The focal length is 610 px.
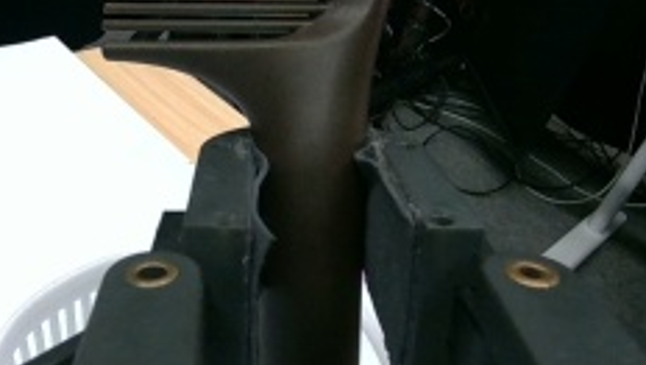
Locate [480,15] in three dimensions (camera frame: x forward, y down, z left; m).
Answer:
(1.858, -0.507, -0.470)

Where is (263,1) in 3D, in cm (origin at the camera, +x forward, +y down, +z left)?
(8.1, -2.5, 0.8)

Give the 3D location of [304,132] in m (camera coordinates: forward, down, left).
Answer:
(0.083, -0.007, 0.003)

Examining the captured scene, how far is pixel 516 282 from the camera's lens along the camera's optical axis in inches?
2.72

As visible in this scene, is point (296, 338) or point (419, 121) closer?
point (296, 338)

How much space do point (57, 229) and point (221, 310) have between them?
0.309 meters

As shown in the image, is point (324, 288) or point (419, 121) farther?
point (419, 121)

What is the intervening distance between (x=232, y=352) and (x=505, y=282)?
3.2cm

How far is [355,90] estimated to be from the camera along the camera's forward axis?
8.3 centimetres

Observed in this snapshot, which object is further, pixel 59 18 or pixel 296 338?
pixel 59 18

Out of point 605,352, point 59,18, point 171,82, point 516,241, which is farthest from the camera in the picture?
point 516,241

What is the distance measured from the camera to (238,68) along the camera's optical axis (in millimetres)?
81

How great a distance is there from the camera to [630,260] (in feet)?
5.148

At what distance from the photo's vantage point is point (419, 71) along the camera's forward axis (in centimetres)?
191.4

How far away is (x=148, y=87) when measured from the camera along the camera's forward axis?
484 mm

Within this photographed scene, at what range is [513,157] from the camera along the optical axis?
1747 millimetres

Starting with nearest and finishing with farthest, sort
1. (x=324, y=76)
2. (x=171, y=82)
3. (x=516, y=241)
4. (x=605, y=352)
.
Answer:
(x=605, y=352) < (x=324, y=76) < (x=171, y=82) < (x=516, y=241)

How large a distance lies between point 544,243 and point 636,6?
64.5 centimetres

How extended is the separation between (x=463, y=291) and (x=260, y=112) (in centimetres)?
3.5

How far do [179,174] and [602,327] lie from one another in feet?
1.212

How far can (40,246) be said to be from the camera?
0.332 metres

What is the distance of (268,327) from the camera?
9.1 centimetres
